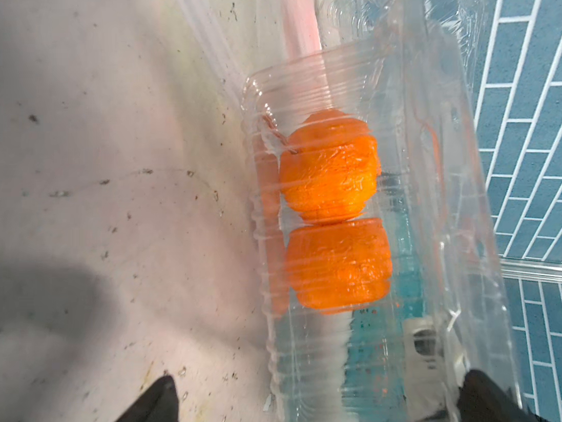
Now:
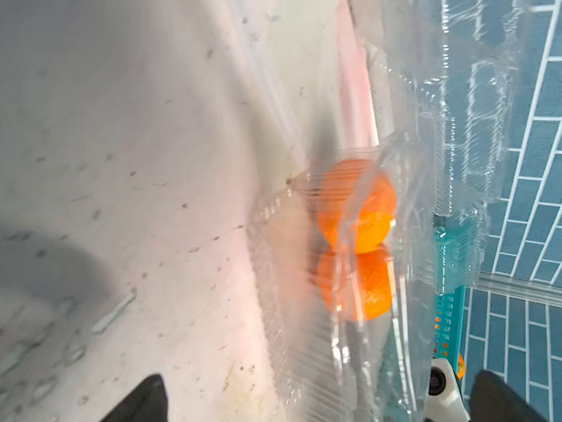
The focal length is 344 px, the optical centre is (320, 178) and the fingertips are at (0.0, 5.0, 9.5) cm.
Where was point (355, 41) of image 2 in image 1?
out of view
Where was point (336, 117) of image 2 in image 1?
[282, 55]
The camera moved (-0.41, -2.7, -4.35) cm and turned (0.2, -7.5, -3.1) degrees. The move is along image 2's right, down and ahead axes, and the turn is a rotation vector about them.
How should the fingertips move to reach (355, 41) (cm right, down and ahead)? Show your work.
Same point in image 1: out of view, so can't triangulate
Estimated depth ~ 29.0 cm
Right of the camera ~ 2.9 cm
Down from the camera ~ -10.8 cm
From the fingertips = (right, down, depth) - fingertips = (2.9, -10.8, 29.0) - (0.0, 5.0, 9.5) = (2.9, -15.8, 19.5) cm
Between the fingers? no
